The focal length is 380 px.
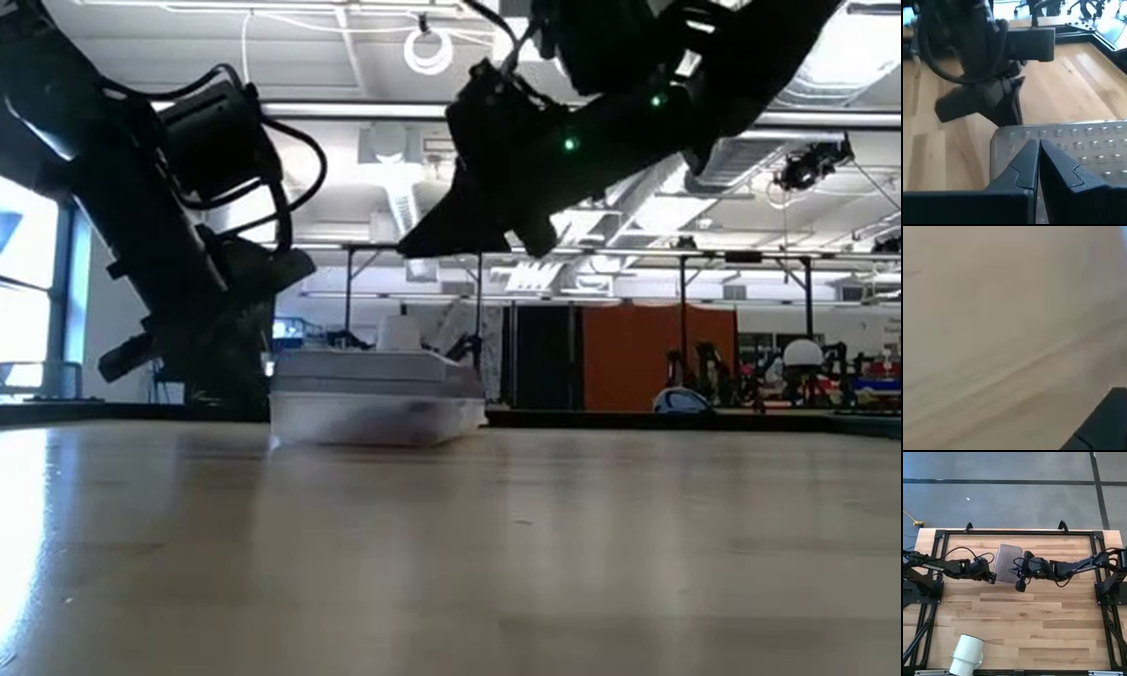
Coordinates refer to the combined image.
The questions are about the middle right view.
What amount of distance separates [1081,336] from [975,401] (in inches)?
1.48

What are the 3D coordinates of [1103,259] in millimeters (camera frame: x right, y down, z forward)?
(29, -26, 122)

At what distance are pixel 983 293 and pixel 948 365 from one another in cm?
2.3

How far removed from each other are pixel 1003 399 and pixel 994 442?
1.2 centimetres

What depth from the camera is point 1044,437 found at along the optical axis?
0.112 meters

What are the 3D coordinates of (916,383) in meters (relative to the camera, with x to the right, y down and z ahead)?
(-0.026, 0.013, 0.112)

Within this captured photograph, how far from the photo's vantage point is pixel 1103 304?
0.393 ft

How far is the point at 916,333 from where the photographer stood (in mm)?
114

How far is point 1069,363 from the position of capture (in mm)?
116

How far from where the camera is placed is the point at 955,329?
0.378 ft

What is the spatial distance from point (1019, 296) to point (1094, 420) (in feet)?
0.167

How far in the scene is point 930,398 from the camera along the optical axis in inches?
4.40

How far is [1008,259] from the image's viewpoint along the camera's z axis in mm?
120

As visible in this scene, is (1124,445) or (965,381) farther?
(965,381)

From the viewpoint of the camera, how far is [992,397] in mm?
113

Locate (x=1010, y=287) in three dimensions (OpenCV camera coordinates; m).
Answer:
(-0.001, -0.015, 0.118)

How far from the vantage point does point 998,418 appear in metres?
0.112

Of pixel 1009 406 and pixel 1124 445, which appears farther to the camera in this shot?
pixel 1009 406

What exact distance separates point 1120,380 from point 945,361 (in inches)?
2.10

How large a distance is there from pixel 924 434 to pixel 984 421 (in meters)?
0.016
